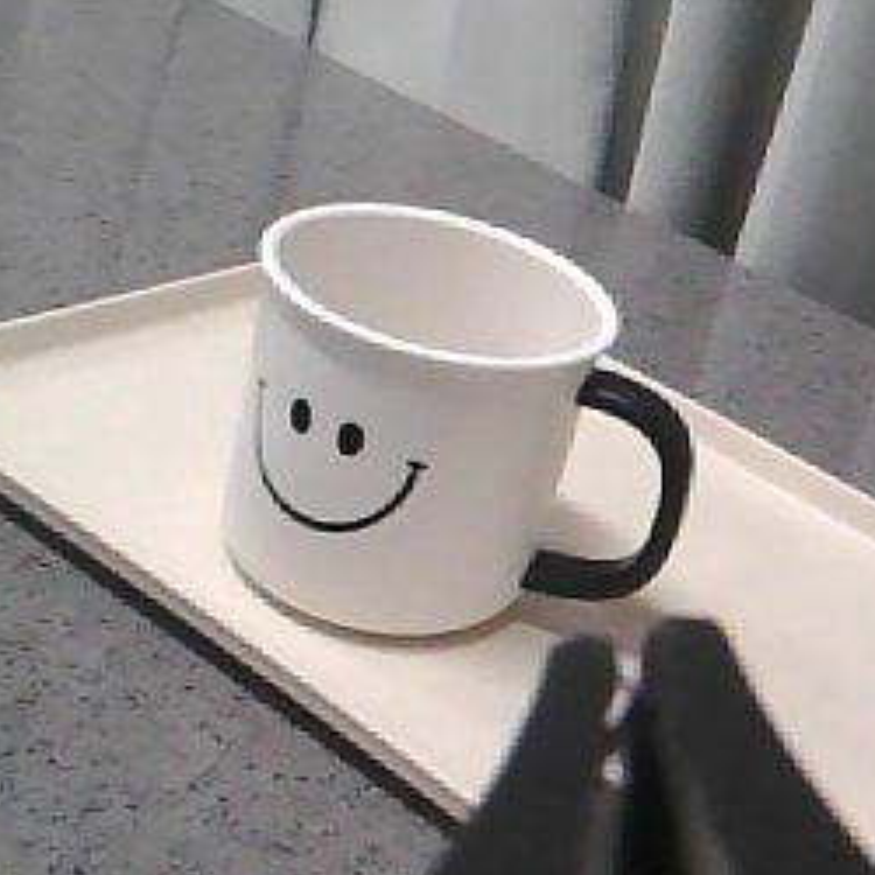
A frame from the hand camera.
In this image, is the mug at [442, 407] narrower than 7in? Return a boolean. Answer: True
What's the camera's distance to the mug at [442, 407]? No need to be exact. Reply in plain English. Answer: Around 16in.
